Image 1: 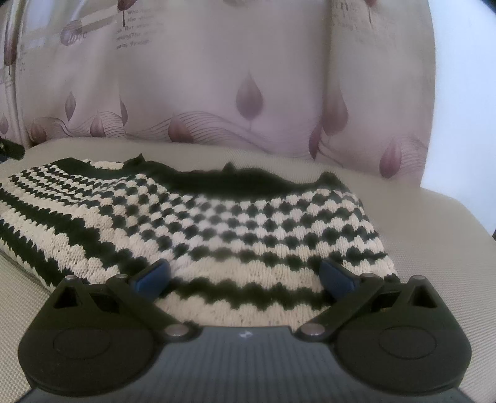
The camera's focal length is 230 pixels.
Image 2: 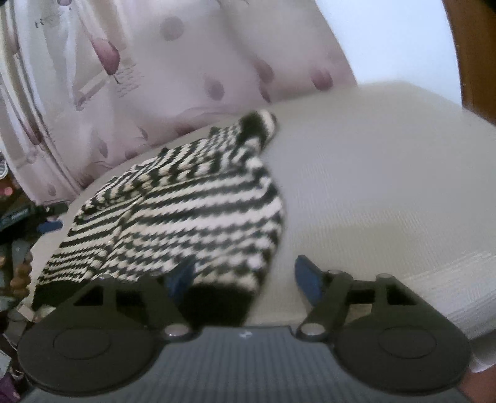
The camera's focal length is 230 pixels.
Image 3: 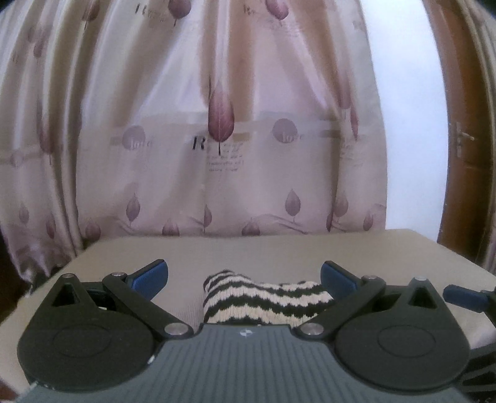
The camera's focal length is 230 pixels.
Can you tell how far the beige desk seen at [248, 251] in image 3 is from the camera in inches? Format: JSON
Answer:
{"answer_in": 24.0}
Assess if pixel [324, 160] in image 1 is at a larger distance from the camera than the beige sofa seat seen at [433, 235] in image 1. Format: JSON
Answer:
{"answer": true}
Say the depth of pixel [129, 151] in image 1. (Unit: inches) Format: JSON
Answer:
{"answer_in": 15.1}
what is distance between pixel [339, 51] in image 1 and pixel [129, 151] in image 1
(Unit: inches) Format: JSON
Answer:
{"answer_in": 16.2}
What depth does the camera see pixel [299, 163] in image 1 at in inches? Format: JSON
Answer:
{"answer_in": 15.6}
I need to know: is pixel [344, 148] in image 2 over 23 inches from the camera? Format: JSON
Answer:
{"answer": false}
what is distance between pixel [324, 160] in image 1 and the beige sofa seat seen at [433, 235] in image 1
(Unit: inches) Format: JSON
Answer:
{"answer_in": 9.7}
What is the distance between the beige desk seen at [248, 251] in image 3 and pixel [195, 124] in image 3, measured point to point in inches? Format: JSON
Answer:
{"answer_in": 14.9}
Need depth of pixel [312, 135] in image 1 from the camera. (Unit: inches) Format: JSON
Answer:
{"answer_in": 16.2}
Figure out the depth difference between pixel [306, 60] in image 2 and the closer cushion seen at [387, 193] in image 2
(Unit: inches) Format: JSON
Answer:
{"answer_in": 12.9}
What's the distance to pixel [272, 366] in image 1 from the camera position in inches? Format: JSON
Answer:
{"answer_in": 1.8}
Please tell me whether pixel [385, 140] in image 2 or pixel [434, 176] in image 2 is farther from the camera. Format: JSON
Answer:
{"answer": "pixel [385, 140] in image 2"}
